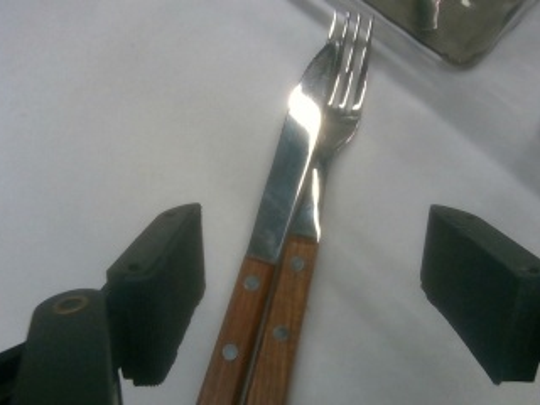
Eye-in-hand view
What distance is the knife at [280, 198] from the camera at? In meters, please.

Approximately 0.154 m

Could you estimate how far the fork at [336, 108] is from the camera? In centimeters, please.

Approximately 16.5 cm

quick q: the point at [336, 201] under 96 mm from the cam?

Nope

